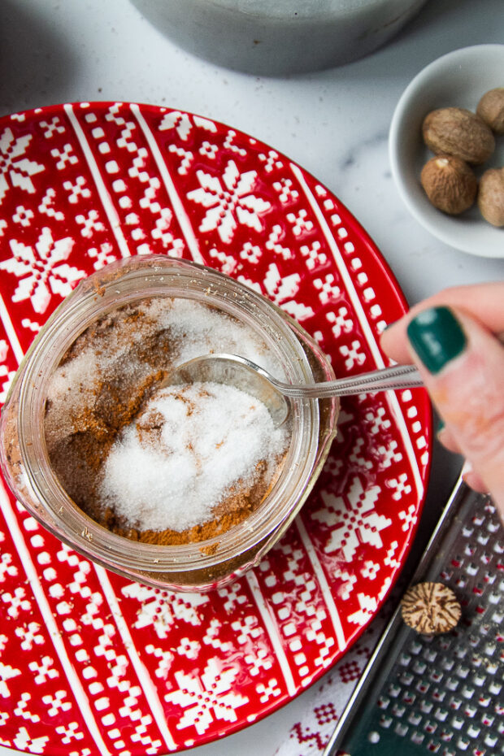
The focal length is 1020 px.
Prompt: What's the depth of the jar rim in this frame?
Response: about 302 millimetres

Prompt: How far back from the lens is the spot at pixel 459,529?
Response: about 326 millimetres

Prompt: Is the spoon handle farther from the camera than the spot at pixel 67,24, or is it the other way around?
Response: the spot at pixel 67,24

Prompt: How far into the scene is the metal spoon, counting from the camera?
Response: about 294 millimetres

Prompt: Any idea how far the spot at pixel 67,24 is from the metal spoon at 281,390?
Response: about 149 millimetres

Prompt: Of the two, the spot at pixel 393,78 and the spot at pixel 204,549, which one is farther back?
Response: the spot at pixel 393,78

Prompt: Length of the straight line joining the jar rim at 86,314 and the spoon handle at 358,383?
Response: about 88 millimetres

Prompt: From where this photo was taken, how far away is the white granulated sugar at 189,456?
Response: about 296 millimetres

